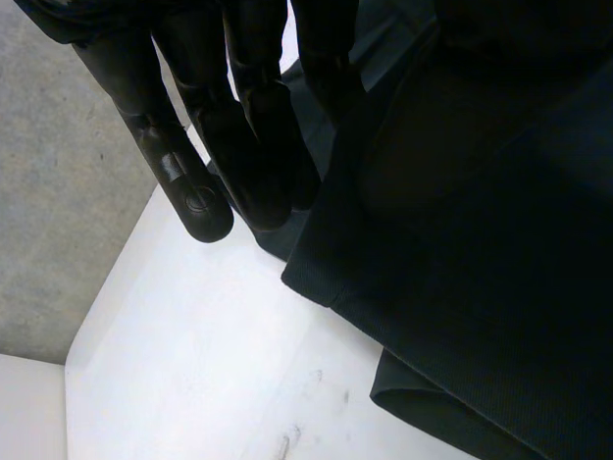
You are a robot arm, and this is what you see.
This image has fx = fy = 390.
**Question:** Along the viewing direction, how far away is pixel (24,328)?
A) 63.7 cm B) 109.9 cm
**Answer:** A

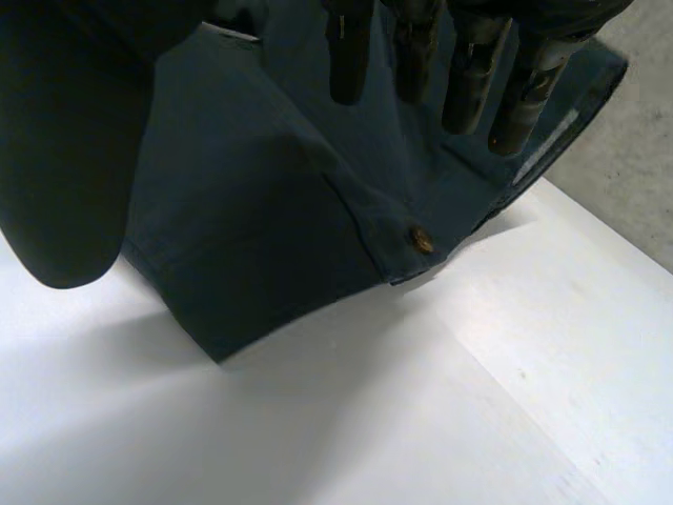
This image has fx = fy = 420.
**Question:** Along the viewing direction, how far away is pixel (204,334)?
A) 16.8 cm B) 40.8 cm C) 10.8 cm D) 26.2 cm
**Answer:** A

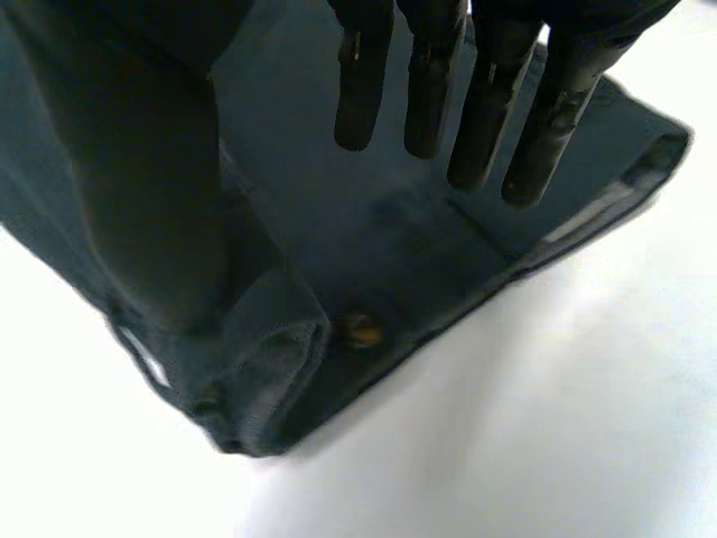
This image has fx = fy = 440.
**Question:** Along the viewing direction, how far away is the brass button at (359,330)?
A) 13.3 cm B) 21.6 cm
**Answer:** B

